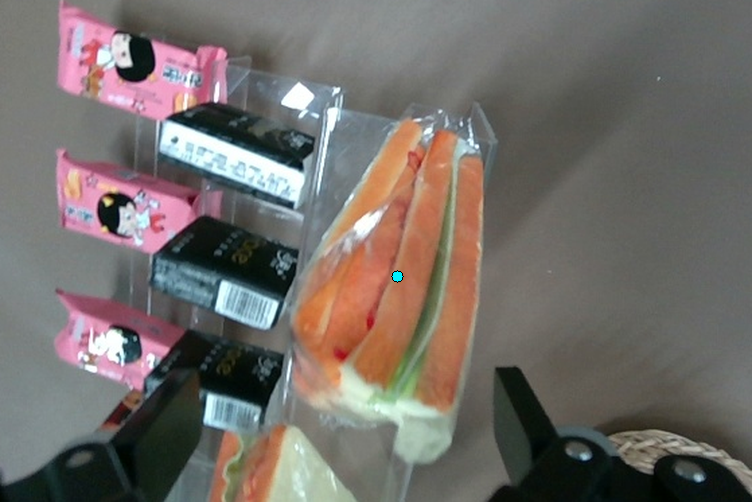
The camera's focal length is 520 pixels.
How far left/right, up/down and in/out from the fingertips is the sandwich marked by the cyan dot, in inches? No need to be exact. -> Right 1 inch, then up 1 inch, then forward 0 inches
